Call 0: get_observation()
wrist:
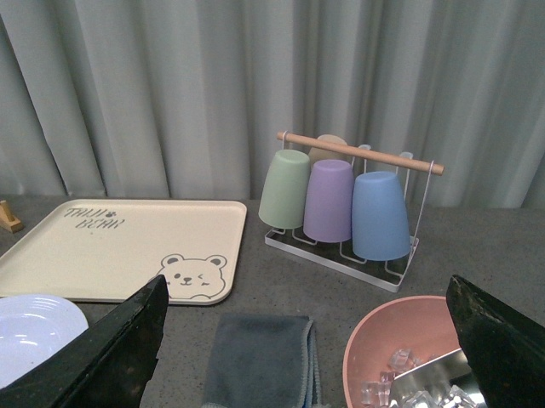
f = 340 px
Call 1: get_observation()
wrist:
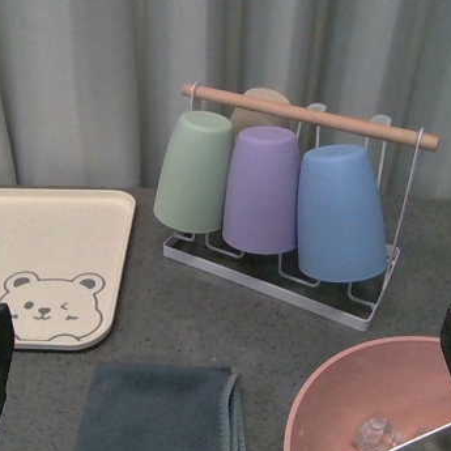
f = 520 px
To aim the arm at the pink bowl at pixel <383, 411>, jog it 13.3 cm right and 22.8 cm down.
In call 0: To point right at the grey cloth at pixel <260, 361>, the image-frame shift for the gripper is down.
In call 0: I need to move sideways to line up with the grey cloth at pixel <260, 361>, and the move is 2.3 cm left.
